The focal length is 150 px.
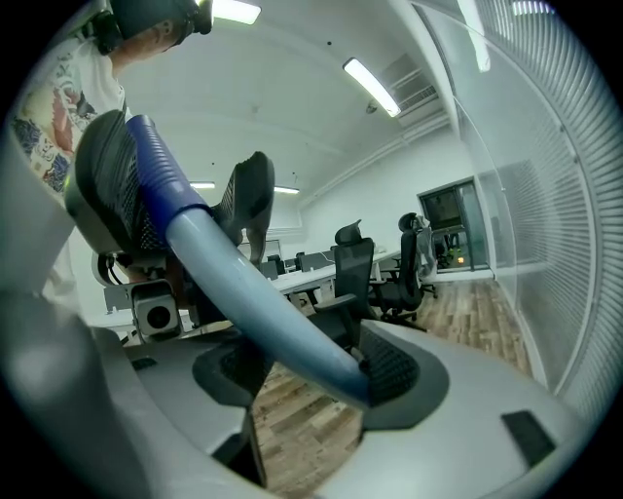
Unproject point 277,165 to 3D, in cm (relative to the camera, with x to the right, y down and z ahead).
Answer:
(-98.6, -226.8, 347.6)

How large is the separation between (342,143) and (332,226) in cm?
231.0

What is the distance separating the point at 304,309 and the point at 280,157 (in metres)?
3.566

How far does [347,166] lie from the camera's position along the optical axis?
3.564 metres

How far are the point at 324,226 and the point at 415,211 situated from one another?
8.751ft

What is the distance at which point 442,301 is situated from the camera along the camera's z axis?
1.628 meters

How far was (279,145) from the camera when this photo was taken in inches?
111.83

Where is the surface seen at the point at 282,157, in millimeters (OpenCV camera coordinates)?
(-808, -2329, 3230)

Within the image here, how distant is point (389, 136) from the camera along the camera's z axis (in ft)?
8.308

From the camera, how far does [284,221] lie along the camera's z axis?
503.2cm

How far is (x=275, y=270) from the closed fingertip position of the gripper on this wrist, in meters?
1.800

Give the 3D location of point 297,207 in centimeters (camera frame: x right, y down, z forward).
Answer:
(-67.8, -166.8, 537.1)

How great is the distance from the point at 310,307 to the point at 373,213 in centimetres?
262.8

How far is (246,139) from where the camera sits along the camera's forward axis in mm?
2440

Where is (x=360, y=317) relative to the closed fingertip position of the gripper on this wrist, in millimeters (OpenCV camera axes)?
(321, 405, 841)

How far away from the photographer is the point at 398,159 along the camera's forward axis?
2686 millimetres

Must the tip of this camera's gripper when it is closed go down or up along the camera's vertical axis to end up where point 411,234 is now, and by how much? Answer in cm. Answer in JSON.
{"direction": "up", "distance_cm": 20.4}

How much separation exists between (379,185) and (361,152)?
0.970 meters

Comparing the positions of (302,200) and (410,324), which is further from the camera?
(302,200)

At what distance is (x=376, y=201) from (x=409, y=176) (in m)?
0.943

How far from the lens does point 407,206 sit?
9.258 feet

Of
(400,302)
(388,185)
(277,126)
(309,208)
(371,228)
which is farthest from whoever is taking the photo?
(309,208)

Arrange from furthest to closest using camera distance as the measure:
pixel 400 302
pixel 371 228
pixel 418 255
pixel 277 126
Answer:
pixel 371 228 → pixel 277 126 → pixel 418 255 → pixel 400 302

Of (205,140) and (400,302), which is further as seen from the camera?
(205,140)

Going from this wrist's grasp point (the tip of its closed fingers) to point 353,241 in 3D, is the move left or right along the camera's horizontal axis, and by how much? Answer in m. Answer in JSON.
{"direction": "right", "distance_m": 0.316}

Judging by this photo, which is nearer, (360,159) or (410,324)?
(410,324)

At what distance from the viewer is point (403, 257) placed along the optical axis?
45.62 inches
